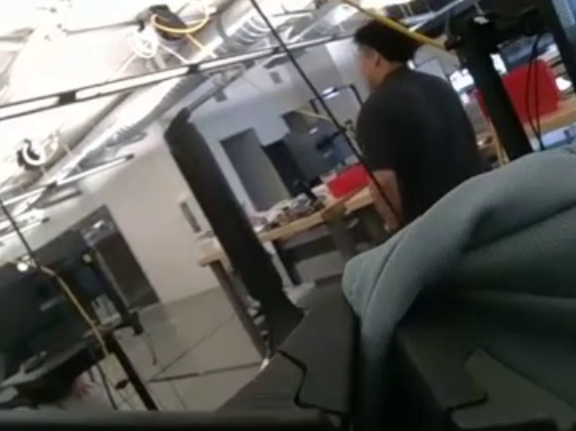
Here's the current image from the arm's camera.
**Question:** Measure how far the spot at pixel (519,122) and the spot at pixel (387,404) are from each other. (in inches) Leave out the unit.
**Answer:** 35.4

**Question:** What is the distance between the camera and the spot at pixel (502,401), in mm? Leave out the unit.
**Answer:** 58

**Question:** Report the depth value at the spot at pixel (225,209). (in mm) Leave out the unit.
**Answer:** 1742

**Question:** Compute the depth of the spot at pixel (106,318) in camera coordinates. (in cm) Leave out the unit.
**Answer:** 258.7

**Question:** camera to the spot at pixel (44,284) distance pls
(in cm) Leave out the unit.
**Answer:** 252.2

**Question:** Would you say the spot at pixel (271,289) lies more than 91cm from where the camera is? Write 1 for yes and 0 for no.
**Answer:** 1

